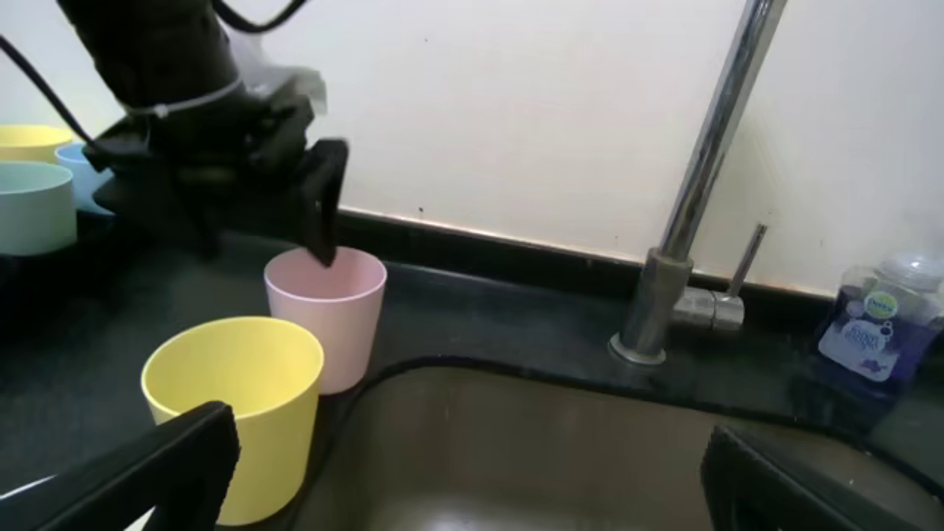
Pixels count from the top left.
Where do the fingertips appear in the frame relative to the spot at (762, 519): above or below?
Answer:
above
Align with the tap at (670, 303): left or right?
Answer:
right
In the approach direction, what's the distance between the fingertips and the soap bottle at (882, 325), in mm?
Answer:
approx. 257mm
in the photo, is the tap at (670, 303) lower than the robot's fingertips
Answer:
no
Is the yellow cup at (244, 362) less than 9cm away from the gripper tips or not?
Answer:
no
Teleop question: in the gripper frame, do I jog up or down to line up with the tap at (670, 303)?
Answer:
down
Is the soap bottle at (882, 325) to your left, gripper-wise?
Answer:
no
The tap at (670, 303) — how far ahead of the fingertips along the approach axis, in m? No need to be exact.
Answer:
approx. 0.26m
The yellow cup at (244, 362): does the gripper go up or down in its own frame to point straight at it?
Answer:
down
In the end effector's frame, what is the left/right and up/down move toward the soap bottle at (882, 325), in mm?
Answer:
right 329mm, down 146mm
